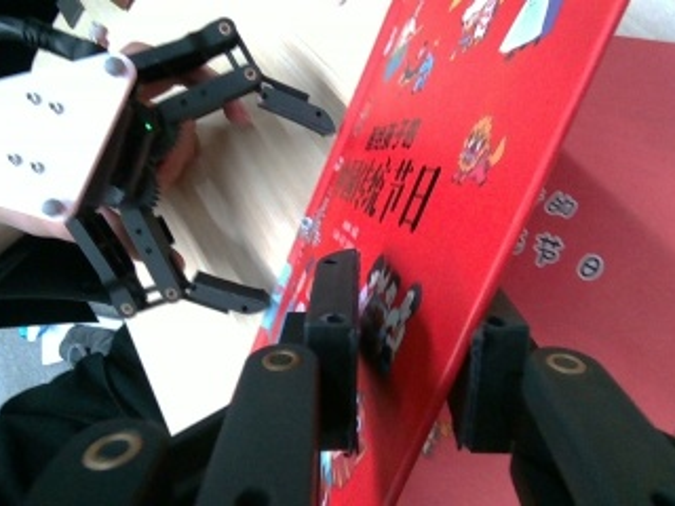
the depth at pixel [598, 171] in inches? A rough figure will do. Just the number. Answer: 7
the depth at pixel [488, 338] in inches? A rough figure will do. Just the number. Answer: 3
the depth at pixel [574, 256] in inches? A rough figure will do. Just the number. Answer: 7
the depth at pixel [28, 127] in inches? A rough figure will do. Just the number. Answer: 6
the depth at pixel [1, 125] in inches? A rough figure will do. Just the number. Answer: 6
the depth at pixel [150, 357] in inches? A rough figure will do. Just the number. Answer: 12
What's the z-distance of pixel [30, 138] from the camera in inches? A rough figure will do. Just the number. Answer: 6
